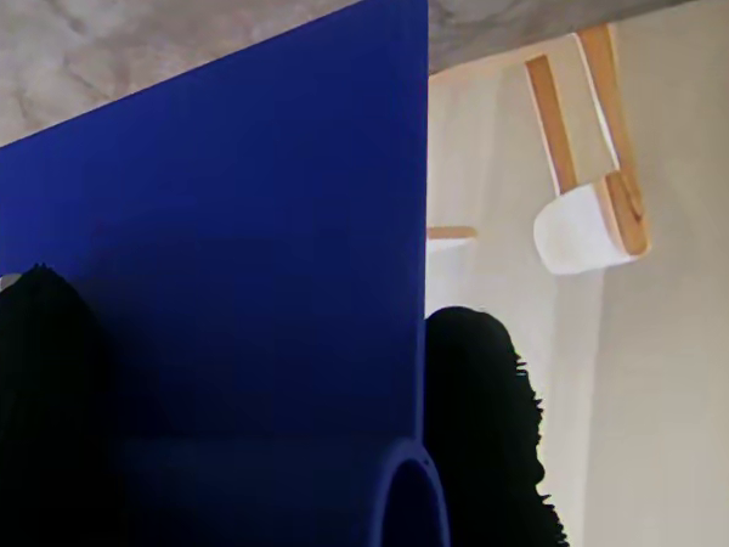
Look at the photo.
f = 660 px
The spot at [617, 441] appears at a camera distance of thirty-two centimetres.
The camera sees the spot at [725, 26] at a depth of thirty-nine centimetres.
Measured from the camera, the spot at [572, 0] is thirty-nine centimetres away.
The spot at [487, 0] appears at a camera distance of thirty-eight centimetres.
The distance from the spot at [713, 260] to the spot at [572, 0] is fifteen centimetres.
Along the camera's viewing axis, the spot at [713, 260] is thirty-four centimetres out.
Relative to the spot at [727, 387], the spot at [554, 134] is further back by nine centimetres.
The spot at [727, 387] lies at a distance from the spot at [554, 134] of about sixteen centimetres.
